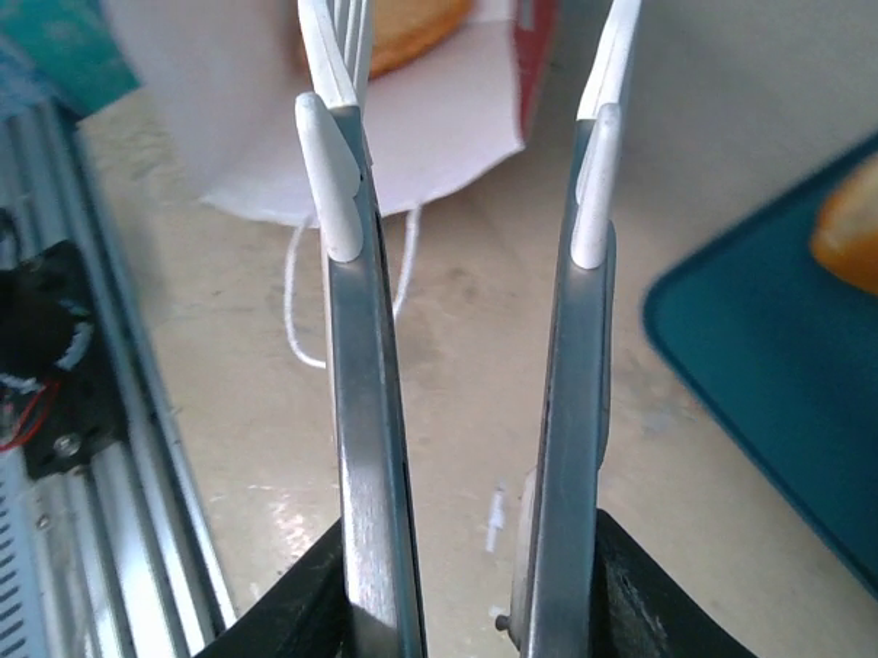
* **the bread at (x=870, y=240) offset left or right of the fingertips (inches; use signs: + is right):** 8.0
* **forward distance from the gripper tips along the tool axis to the bread at (x=870, y=240) (inches):** 8.5
